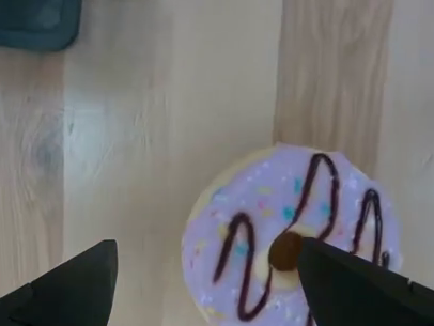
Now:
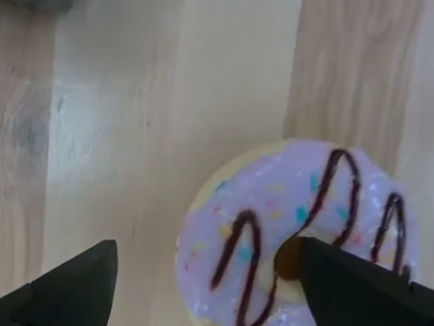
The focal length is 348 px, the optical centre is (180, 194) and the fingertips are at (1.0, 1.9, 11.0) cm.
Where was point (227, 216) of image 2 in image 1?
[223, 218]
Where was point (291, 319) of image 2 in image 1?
[286, 304]
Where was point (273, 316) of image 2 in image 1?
[270, 303]
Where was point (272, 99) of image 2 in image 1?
[260, 109]
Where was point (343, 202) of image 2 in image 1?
[325, 200]
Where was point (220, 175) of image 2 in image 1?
[219, 181]
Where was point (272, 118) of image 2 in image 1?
[260, 125]
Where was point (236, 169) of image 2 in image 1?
[231, 175]
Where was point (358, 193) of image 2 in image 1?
[338, 192]
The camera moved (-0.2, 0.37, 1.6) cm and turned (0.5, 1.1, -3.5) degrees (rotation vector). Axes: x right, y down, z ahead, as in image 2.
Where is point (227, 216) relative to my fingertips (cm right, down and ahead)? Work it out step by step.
In image 1: (223, 218)
Lens distortion: small
With the camera's turn undone = (223, 218) rotated by (-0.5, -1.1, 3.5) degrees = (215, 223)
Parallax in x = 215 - 227 = -12 px
Pixels from centre = 215 - 180 = 35 px
Depth = (focal length * move right - pixels from centre * move ahead) / parallax = (348 * (-0.2) - 35 * 1.6) / (-12) = (-69.6 - 56) / (-12) = -125.6 / (-12) = 10.5 cm
Right of the camera = (x - centre x) * depth / focal length = (227 - 180) * 10.5 / 348 = 1.4 cm
Down from the camera = (y - centre y) * depth / focal length = (216 - 194) * 10.5 / 348 = 0.7 cm
From the fingertips = (right, down, depth) - fingertips = (1.4, 0.7, 10.5) - (1.0, 1.9, 11.0) = (0.4, -1.2, -0.5) cm
Would closing now pinch that exact spot? maybe
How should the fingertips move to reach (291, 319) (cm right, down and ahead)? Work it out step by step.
In image 1: (286, 304)
Lens distortion: small
With the camera's turn undone = (286, 304) rotated by (-0.5, -1.1, 3.5) degrees = (272, 313)
Parallax in x = 272 - 291 = -19 px
Pixels from centre = 272 - 180 = 92 px
Depth = (focal length * move right - pixels from centre * move ahead) / parallax = (348 * (-0.2) - 92 * 1.6) / (-19) = (-69.6 - 147.2) / (-19) = -216.8 / (-19) = 11.4 cm
Right of the camera = (x - centre x) * depth / focal length = (291 - 180) * 11.4 / 348 = 3.6 cm
Down from the camera = (y - centre y) * depth / focal length = (319 - 194) * 11.4 / 348 = 4.1 cm
From the fingertips = (right, down, depth) - fingertips = (3.6, 4.1, 11.4) - (1.0, 1.9, 11.0) = (2.6, 2.2, 0.4) cm
Would closing now pinch that exact spot? no
